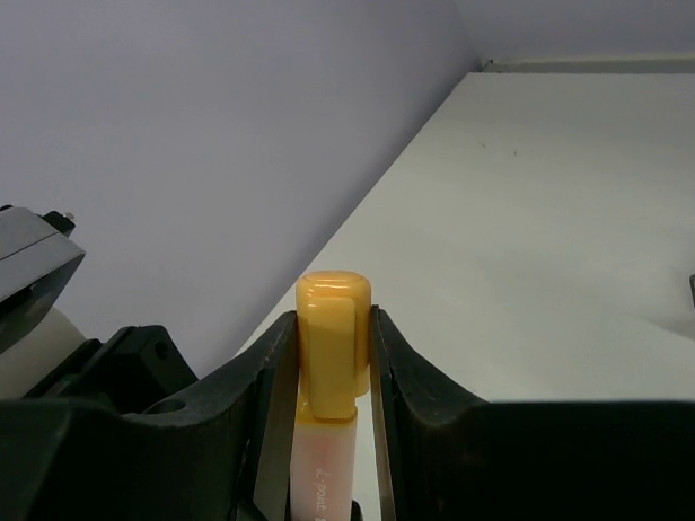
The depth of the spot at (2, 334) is 12.9 centimeters.
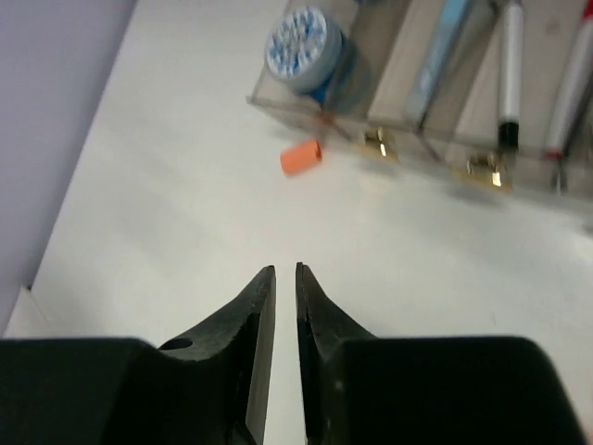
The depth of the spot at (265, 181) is 37.5 centimeters.
